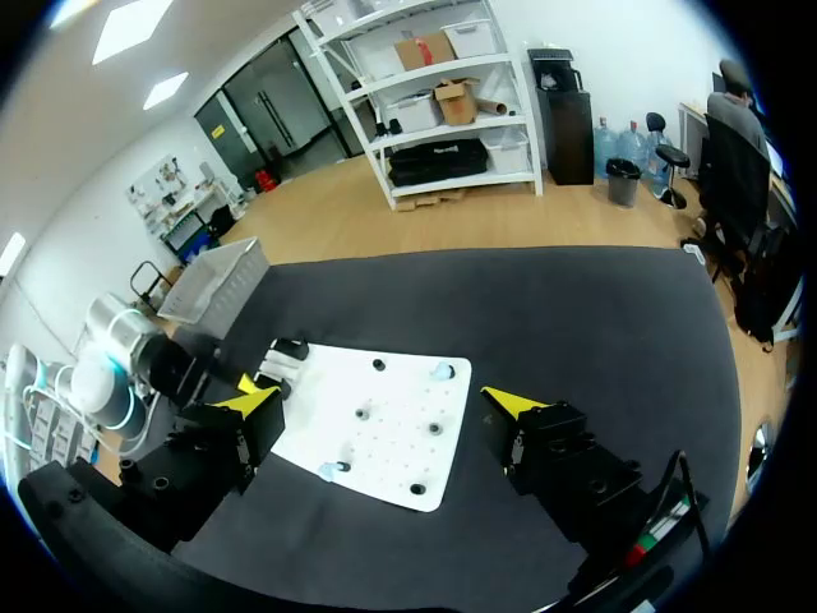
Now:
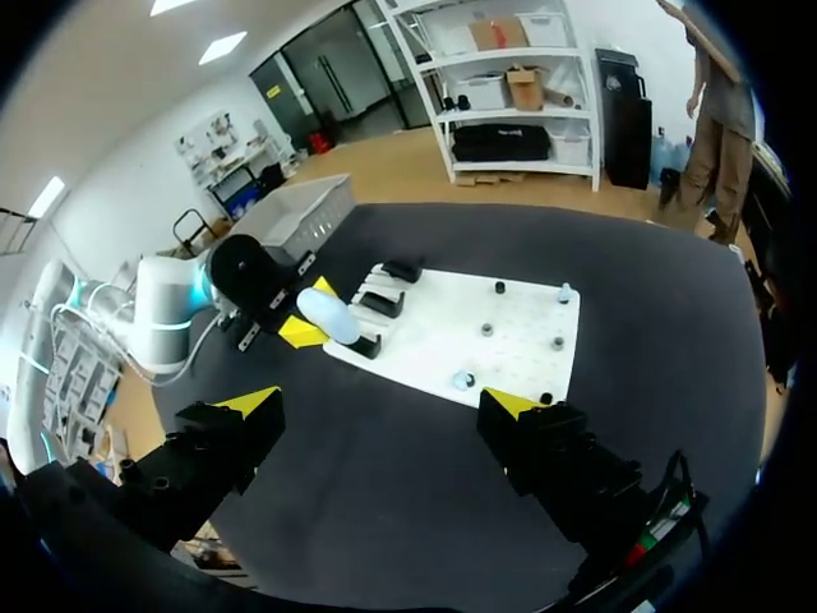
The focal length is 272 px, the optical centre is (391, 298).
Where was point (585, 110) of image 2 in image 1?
[519, 115]
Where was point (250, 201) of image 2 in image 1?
[203, 246]
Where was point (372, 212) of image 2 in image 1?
[279, 277]
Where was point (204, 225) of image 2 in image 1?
[160, 276]
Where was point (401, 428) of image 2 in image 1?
[296, 504]
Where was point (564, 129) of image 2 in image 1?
[501, 137]
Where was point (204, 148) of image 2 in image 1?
[155, 196]
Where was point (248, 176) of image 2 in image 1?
[198, 222]
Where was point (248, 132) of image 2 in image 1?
[195, 175]
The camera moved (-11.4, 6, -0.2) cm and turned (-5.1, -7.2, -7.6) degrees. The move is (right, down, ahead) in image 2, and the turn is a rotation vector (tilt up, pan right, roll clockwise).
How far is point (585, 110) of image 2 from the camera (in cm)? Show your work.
Same point in image 1: (519, 115)
Lens distortion: too large to triangulate
Depth by eye ≈ 104.4 cm
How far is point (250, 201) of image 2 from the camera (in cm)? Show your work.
Same point in image 1: (203, 246)
Lens distortion: too large to triangulate
Depth by eye ≈ 327.1 cm
